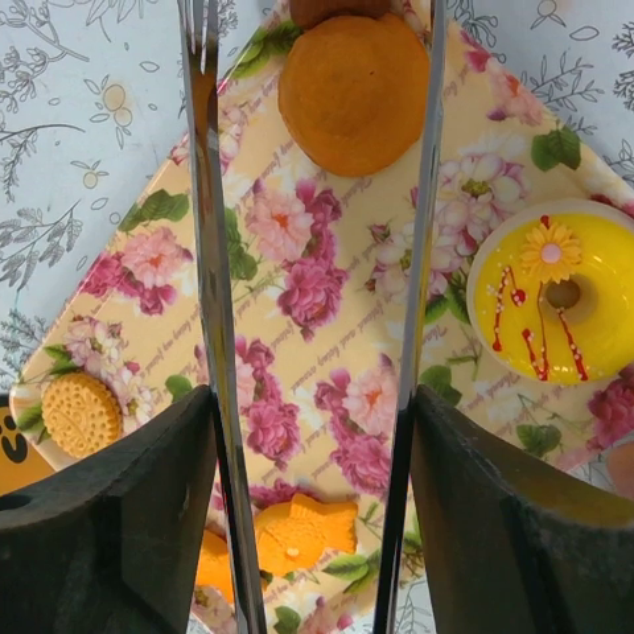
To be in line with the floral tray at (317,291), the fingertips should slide 2 millimeters to the right.
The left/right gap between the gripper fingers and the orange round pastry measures 15 millimeters to the right.
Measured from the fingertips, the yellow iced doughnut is 107 millimeters away.
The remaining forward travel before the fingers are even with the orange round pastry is 115 millimeters.
